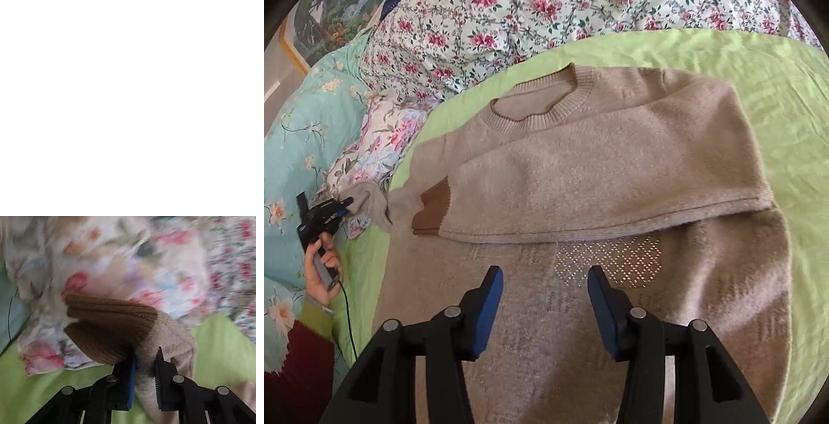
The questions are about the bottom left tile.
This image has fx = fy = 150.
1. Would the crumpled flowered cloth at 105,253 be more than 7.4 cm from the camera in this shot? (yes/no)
yes
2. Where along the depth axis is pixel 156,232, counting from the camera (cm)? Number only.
20.4
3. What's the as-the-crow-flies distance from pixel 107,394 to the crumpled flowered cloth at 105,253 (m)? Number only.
0.120
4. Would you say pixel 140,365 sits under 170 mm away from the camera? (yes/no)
yes
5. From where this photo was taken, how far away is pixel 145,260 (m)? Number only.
0.164
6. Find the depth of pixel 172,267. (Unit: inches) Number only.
8.1
